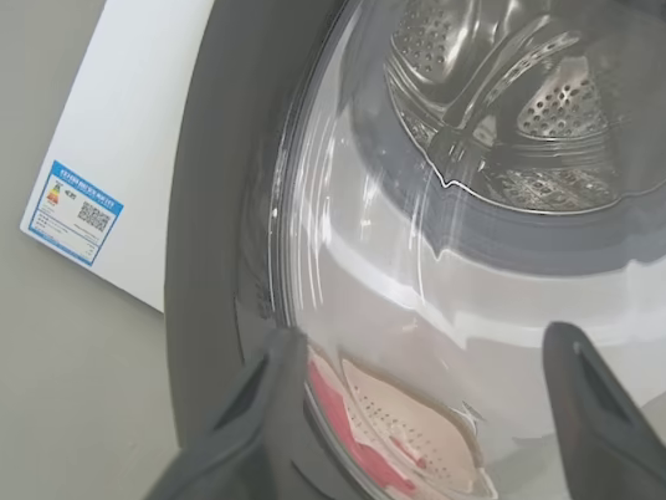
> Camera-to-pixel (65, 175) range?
575 mm
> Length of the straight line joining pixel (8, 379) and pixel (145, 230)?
219 mm
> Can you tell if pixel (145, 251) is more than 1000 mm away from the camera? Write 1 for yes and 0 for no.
0
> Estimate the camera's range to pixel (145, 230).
576 mm
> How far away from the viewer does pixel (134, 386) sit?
705 mm
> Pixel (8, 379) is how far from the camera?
642 mm
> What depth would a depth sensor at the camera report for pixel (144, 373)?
717 mm
